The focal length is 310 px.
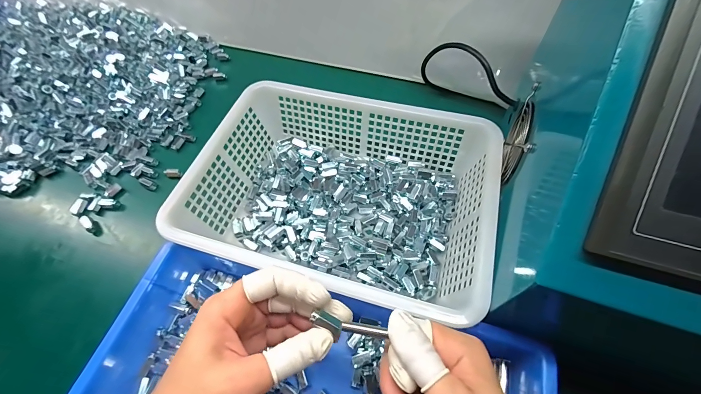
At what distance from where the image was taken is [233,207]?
1.280ft

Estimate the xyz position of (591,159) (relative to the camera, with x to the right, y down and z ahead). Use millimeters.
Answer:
(131, -21, 170)

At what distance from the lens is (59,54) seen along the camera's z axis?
53.5 centimetres

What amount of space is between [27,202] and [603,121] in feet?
2.110

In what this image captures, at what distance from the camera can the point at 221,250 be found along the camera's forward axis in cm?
33.9

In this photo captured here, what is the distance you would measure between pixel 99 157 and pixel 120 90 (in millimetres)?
132

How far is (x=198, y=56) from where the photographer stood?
1.870ft

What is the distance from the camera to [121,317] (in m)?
0.277

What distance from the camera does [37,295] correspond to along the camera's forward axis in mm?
353

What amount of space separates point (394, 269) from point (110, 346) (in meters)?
0.273

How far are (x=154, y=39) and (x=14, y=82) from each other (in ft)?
0.706

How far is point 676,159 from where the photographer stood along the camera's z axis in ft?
0.507

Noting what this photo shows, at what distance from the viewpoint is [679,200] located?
6.07 inches

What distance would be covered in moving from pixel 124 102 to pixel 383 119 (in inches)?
16.70

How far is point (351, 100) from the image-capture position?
1.262 ft

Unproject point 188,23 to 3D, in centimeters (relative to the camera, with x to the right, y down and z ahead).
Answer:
(-30.7, -32.9, 58.8)

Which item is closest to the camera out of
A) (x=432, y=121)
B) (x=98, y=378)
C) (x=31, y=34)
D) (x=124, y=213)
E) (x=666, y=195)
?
(x=666, y=195)

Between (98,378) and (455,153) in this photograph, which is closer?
(98,378)

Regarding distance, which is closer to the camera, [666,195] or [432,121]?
[666,195]

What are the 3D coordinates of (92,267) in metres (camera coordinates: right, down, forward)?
(-0.314, 0.085, 0.376)

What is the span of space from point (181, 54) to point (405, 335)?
0.605 meters

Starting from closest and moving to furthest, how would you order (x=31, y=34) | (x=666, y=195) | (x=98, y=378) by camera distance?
(x=666, y=195), (x=98, y=378), (x=31, y=34)

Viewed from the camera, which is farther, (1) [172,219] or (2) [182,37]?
(2) [182,37]
